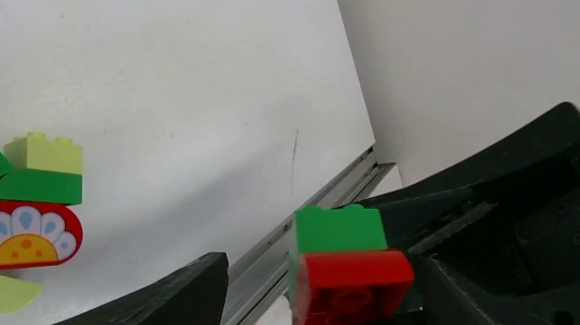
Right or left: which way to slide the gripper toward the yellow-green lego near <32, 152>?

left

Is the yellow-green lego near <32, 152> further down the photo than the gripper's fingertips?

no

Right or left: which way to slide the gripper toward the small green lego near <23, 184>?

left

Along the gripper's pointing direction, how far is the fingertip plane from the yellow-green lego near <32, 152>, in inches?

about 4.0 inches

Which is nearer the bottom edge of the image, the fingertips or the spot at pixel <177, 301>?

the spot at pixel <177, 301>

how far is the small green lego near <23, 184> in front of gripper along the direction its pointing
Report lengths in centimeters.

about 8.4 centimeters

